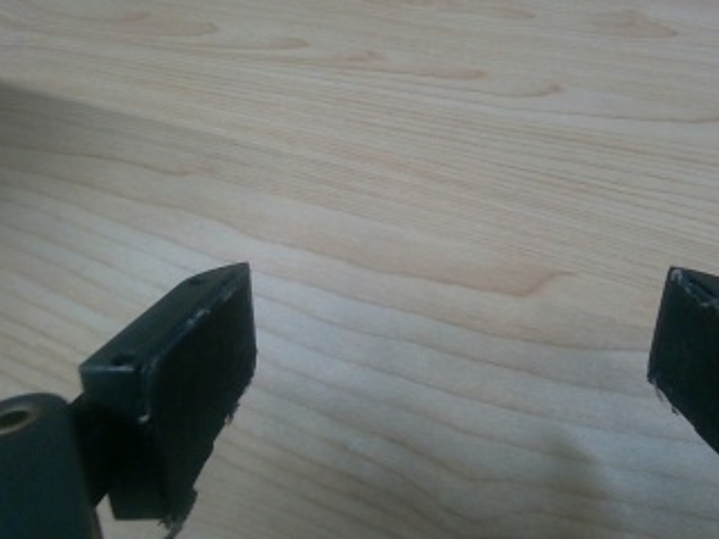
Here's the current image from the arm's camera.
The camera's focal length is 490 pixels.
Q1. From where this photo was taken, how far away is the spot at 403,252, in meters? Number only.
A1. 0.152

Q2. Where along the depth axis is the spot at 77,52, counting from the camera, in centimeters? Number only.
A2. 24.1

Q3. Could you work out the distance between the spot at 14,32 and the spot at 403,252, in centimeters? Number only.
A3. 23.9

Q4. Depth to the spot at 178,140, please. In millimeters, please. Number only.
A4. 195

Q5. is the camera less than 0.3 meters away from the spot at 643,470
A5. Yes.

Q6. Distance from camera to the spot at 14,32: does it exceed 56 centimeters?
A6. No.

